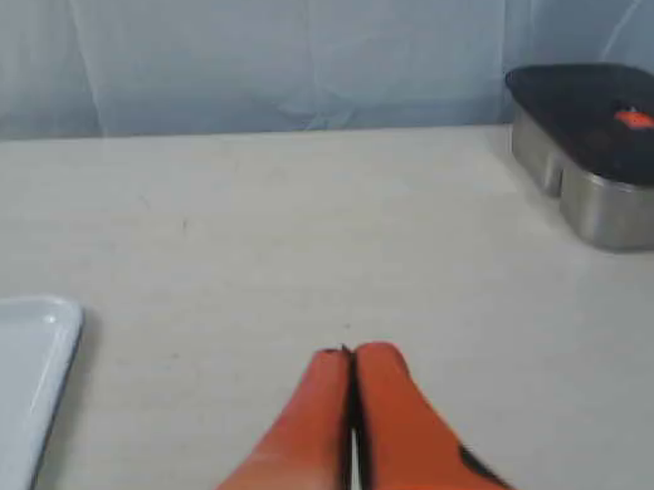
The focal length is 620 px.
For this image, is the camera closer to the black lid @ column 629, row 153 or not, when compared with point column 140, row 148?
yes
